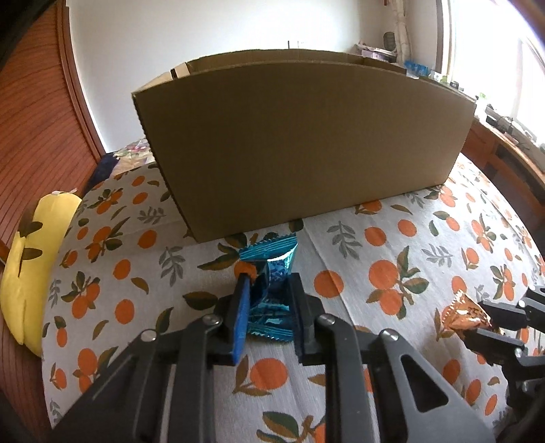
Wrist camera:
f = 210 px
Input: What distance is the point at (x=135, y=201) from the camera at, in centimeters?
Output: 20.4 cm
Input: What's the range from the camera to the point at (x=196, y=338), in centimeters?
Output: 6.6 cm
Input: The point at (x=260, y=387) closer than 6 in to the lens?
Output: yes
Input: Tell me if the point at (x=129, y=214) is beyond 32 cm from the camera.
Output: no
